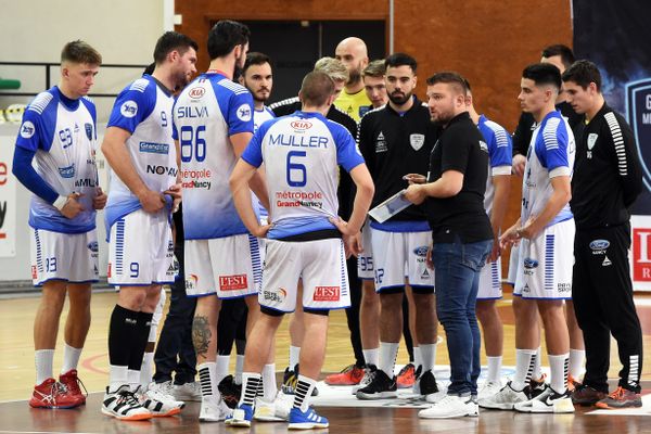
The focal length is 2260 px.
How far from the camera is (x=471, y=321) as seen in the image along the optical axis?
554 inches

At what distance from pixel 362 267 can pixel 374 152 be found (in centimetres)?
95

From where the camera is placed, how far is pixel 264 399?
13652 millimetres

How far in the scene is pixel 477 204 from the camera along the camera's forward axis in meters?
13.8

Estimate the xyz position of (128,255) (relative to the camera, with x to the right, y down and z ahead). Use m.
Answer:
(-1.20, 0.24, 13.82)

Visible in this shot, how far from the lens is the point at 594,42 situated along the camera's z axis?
1080 inches

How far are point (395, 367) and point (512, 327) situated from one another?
4831 mm

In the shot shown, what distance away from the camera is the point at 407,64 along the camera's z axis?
15354 millimetres

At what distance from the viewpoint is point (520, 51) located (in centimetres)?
2871

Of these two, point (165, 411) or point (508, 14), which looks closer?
point (165, 411)

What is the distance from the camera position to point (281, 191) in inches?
516

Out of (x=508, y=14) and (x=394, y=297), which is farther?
(x=508, y=14)

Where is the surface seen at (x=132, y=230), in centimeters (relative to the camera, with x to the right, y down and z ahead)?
(-118, 8, 1387)

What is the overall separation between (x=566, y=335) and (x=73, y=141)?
3.48 meters

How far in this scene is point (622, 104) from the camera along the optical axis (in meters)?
27.3

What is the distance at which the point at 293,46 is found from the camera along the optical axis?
31.3 metres

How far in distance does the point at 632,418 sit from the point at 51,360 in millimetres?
3854

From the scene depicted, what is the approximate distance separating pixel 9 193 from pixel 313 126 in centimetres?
1508

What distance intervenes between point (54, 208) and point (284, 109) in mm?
2367

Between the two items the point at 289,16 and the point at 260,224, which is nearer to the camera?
the point at 260,224

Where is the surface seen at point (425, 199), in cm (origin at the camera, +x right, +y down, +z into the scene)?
(62, -11, 1403)
